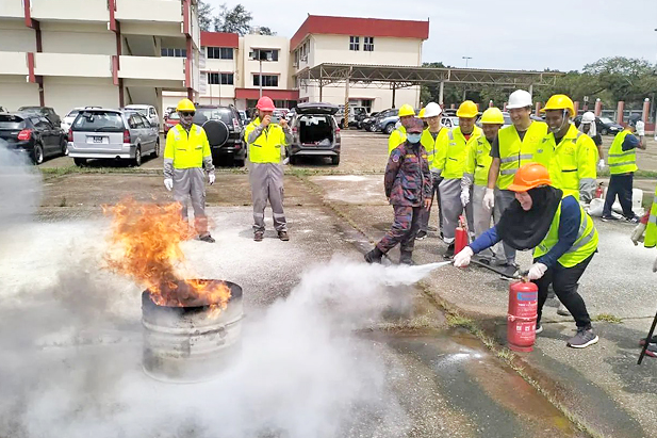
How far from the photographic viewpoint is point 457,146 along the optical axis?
720cm

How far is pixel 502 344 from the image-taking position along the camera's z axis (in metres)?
4.54

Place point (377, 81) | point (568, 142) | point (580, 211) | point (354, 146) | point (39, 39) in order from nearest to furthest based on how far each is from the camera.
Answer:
point (580, 211) → point (568, 142) → point (354, 146) → point (39, 39) → point (377, 81)

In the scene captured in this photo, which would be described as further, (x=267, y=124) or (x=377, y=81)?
(x=377, y=81)

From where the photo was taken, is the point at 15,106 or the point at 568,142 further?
the point at 15,106

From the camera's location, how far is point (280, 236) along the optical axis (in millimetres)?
7790

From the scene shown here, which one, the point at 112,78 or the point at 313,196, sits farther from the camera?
the point at 112,78

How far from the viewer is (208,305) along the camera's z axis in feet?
11.8

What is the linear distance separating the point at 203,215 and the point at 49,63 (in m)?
27.4

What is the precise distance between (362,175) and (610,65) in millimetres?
53940

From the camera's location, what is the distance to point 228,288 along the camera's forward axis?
393 centimetres

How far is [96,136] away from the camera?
15.0 metres

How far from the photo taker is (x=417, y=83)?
45.0 m

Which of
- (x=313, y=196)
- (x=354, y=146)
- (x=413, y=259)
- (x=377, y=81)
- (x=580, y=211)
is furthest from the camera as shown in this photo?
(x=377, y=81)

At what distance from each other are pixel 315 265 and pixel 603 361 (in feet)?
10.8

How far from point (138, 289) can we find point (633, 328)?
4787mm

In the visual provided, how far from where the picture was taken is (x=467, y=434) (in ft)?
10.6

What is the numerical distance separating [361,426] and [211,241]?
486 cm

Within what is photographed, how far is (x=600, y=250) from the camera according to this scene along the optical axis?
772 centimetres

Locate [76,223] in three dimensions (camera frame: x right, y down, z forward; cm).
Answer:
(-397, 7, 845)

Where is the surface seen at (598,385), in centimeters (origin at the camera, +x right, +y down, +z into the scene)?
(195, 120, 386)

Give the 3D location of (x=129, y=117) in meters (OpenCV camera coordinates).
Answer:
(-5.88, -2.99, 15.86)

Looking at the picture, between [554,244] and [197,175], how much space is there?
16.0ft
